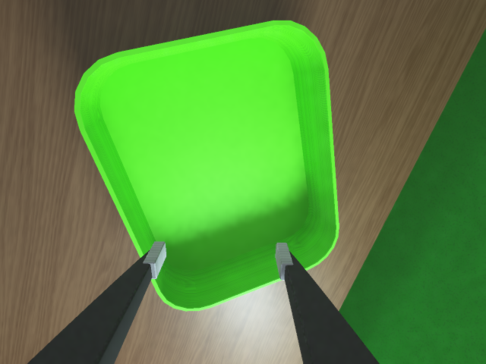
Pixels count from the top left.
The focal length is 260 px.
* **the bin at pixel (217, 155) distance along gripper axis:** 19 cm
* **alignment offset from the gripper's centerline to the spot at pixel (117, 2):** left 11 cm and up 17 cm
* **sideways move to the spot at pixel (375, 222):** right 25 cm
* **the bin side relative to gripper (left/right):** left
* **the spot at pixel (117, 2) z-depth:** 25 cm
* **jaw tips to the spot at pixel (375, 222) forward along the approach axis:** 26 cm
